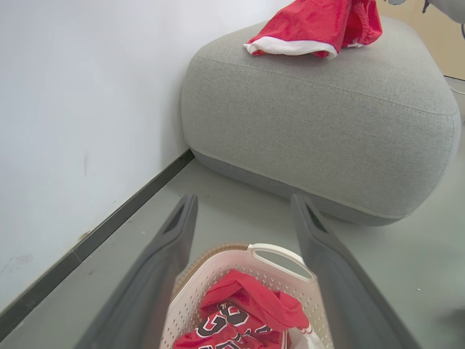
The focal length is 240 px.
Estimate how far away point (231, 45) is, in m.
0.49
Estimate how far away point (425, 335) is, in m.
0.41
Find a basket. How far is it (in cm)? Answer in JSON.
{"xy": [231, 256], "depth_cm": 35.8}
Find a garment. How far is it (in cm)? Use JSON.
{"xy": [250, 314], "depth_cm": 30.8}
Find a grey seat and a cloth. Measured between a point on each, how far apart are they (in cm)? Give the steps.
Grey seat: at (334, 130), depth ≈ 41.4 cm
Cloth: at (315, 27), depth ≈ 38.4 cm
Difference across the image ≈ 16.9 cm
Depth difference = 41.4 − 38.4 = 3.0 cm
Straight-line distance = √(difference across the image² + depth difference²) = √(16.9² + 3.0²) = 17.2 cm
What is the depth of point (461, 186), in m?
0.74
